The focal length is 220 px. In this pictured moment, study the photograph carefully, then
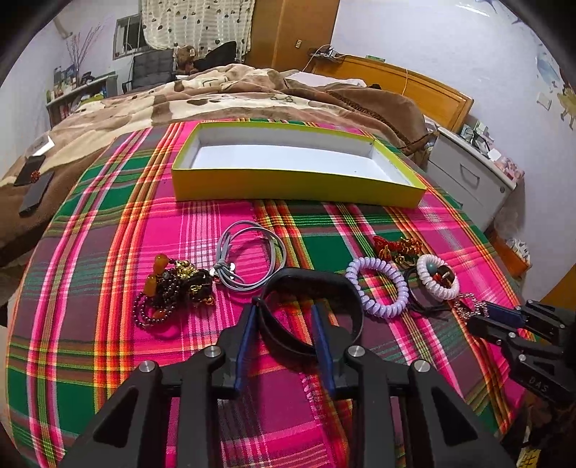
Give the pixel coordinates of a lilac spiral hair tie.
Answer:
(378,288)

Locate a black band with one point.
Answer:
(317, 299)

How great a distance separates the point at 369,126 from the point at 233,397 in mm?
916

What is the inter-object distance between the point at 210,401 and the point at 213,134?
31.9 centimetres

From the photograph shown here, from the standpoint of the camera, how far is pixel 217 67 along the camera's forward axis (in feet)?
3.319

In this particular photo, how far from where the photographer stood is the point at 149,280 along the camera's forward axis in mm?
110

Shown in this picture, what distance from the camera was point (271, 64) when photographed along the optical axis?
4.759ft

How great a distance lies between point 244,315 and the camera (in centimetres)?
10.4

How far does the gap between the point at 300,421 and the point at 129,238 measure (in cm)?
18.0

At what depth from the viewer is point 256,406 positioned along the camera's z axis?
0.308ft

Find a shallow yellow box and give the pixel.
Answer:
(288, 187)

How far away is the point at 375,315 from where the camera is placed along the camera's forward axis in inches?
5.50

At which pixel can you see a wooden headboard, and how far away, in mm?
(414, 86), 915 mm

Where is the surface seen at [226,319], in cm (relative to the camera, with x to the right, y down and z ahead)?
(-3.5, 4.1, 12.6)

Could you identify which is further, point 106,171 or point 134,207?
point 106,171

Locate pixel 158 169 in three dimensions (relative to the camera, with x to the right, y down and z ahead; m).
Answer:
(-0.154, -0.100, 0.223)

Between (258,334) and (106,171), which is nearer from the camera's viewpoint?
(258,334)

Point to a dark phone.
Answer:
(34, 196)

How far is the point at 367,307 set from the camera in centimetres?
13.8

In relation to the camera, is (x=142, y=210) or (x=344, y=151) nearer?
(x=142, y=210)

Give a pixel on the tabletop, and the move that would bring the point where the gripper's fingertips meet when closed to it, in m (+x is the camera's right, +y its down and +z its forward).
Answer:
(360, 223), offset (0.073, -0.062, 0.076)

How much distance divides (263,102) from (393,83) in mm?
1045

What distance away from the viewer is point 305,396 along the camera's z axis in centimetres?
10.1
